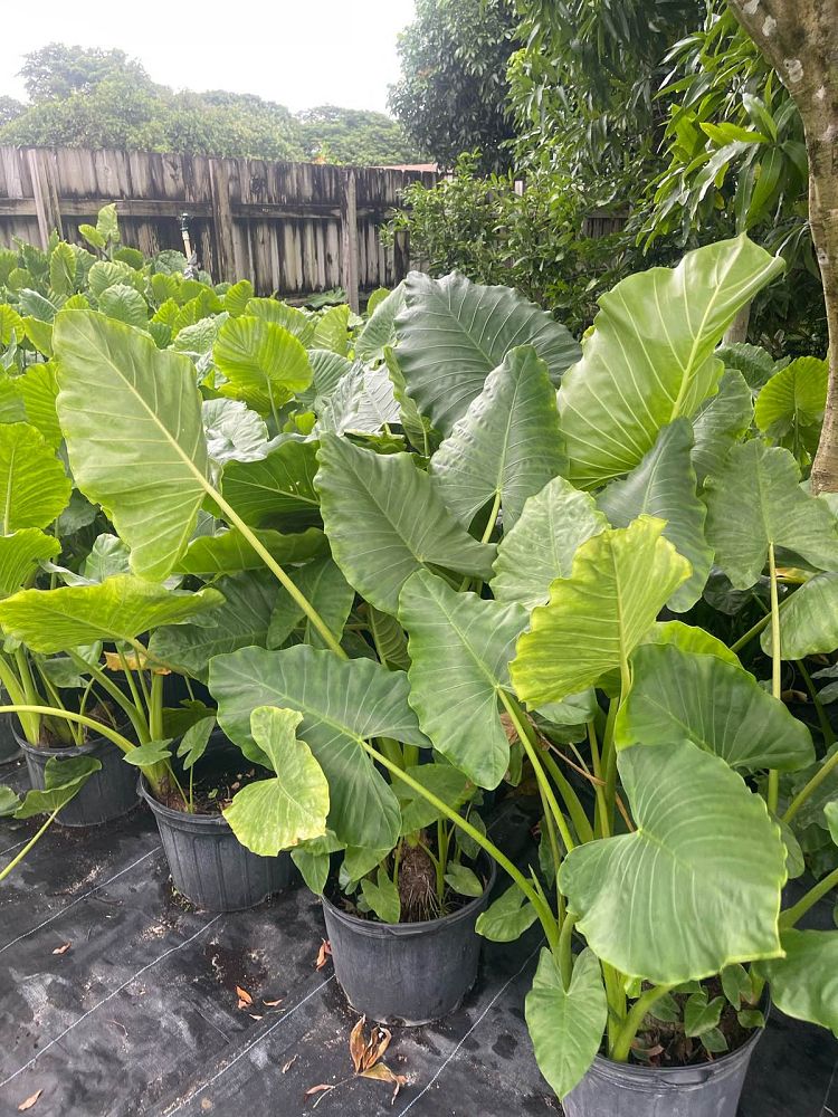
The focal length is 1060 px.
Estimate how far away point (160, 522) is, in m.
1.697
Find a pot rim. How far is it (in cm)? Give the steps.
Location: (421, 923)
Endpoints: (345, 925), (488, 896)
Apparent size = √((488 − 345)² + (925 − 896)²) = 146 px
True size ≈ 26.6 cm
Depth = focal length × true size ÷ apparent size = 1060 × 26.6 ÷ 146 = 193.1 cm
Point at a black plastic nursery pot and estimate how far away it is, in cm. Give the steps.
Location: (406, 962)
Endpoints: (336, 973), (479, 951)
Apparent size = √((479 − 336)² + (973 − 951)²) = 145 px
True size ≈ 27.4 cm
Depth = focal length × true size ÷ apparent size = 1060 × 27.4 ÷ 145 = 200.3 cm
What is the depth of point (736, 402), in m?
1.830
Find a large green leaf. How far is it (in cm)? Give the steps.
Location: (133, 433)
Endpoints: (91, 311), (171, 570)
Apparent size = √((171 − 91)² + (570 − 311)²) = 271 px
True size ≈ 42.3 cm
Depth = focal length × true size ÷ apparent size = 1060 × 42.3 ÷ 271 = 165.5 cm
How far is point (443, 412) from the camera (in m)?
1.907
